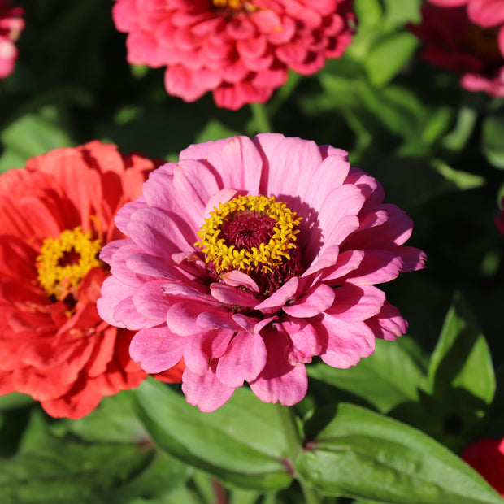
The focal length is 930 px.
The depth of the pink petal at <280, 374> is 223 millimeters.
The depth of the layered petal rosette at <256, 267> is 243 millimeters.
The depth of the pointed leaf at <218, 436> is 293 millimeters.
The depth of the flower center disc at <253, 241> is 244 millimeters.
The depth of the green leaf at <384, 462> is 254 millimeters.
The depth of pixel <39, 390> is 254 millimeters.
